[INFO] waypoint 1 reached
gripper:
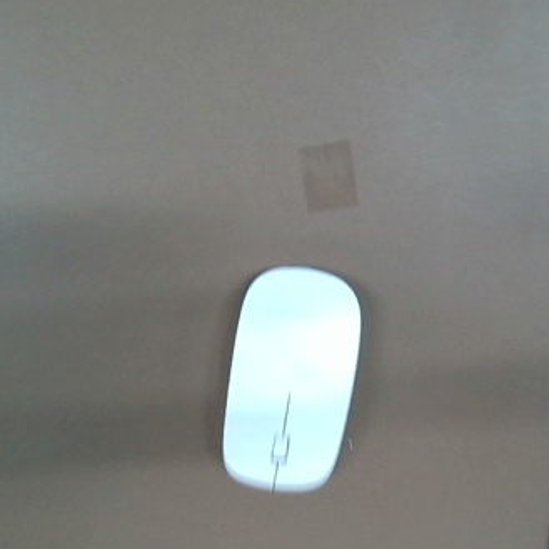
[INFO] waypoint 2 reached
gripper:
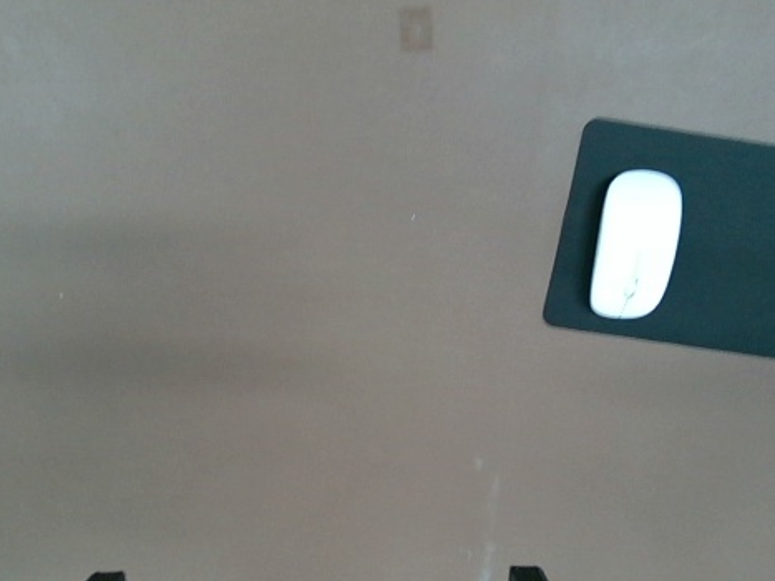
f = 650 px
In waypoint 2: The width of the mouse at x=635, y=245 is 5.9 cm.
